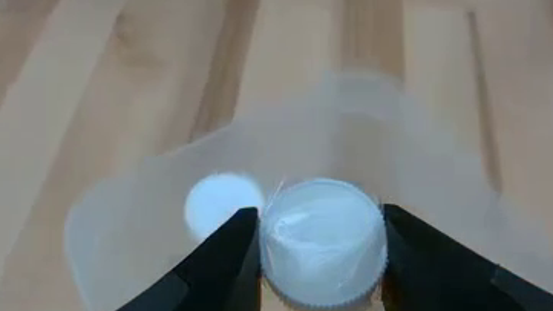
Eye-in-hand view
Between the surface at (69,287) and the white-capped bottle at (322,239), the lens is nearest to the white-capped bottle at (322,239).
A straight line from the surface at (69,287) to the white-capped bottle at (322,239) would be 15.8 cm long.
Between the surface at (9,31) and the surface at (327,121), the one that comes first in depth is the surface at (327,121).
